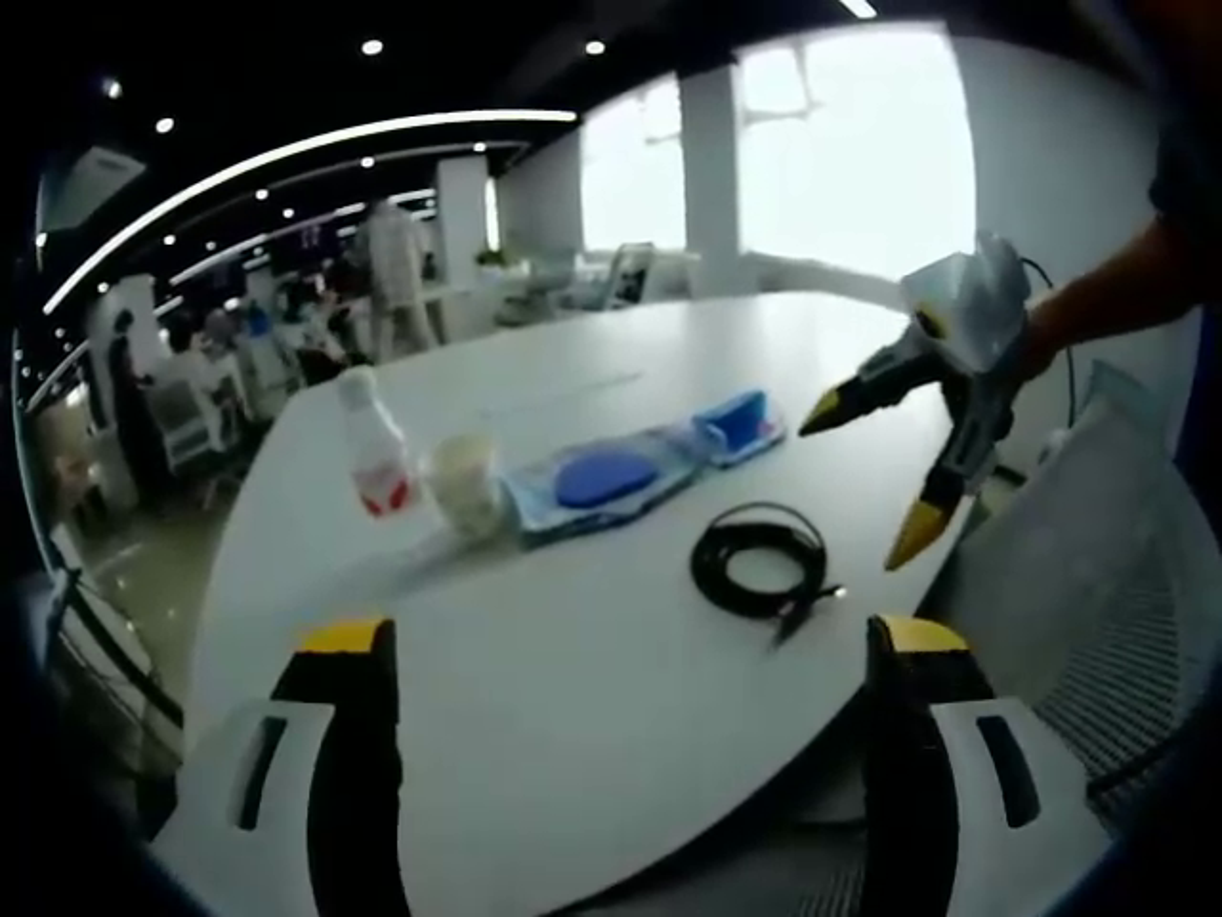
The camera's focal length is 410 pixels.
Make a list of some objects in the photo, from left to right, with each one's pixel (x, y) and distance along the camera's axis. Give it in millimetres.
1. clear plastic bottle: [382, 469], 271 mm
2. beige cup: [461, 474], 305 mm
3. blue plastic package: [592, 486], 403 mm
4. white office chair: [631, 264], 2666 mm
5. white office chair: [671, 277], 2431 mm
6. coiled black cable: [718, 541], 332 mm

